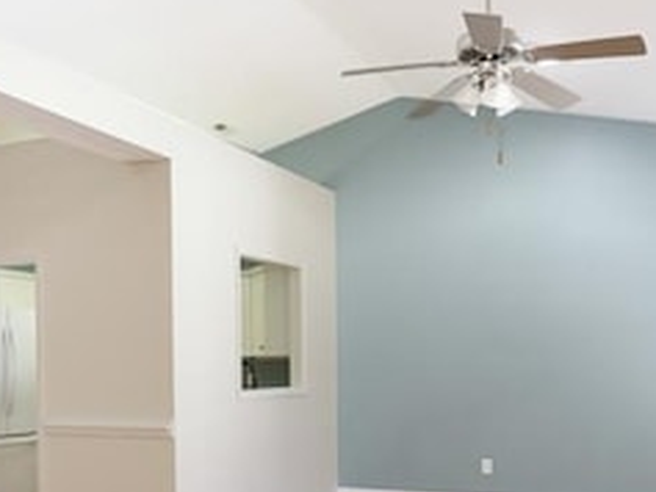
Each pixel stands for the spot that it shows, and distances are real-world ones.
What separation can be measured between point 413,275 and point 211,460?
9.14 feet

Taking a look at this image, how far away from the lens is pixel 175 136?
5888mm

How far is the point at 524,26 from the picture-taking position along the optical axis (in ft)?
17.0

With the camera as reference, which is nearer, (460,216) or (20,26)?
(20,26)

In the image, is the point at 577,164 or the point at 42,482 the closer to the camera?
the point at 42,482

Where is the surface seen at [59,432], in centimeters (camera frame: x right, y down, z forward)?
(-192, 134, 601)

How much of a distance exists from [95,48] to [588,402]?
189 inches

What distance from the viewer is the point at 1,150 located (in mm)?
6577

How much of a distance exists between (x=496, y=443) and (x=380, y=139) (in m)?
2.96

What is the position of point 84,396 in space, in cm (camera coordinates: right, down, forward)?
(-172, 107, 596)

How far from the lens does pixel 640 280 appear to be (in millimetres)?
7190

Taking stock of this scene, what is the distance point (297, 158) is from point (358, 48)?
2.02m

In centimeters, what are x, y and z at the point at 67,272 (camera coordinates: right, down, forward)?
(-186, 20, 615)

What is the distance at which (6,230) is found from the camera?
6.43m

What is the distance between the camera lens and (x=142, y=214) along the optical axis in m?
5.90

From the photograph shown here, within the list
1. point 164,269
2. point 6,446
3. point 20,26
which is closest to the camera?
point 20,26

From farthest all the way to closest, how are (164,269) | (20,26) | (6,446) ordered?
(6,446) → (164,269) → (20,26)

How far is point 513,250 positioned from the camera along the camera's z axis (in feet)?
24.9

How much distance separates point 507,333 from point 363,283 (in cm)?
141

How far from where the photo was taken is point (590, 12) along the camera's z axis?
4.91 m

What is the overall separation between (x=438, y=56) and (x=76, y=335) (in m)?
3.24

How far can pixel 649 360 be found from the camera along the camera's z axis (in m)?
7.08
